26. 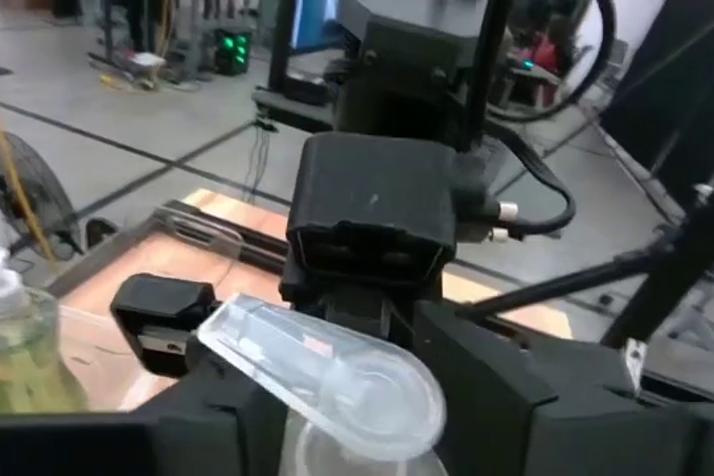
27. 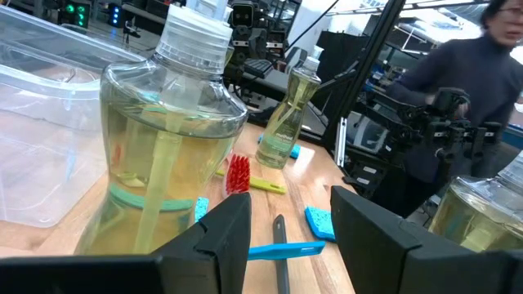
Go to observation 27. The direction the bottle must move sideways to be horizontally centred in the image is right.
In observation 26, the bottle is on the left.
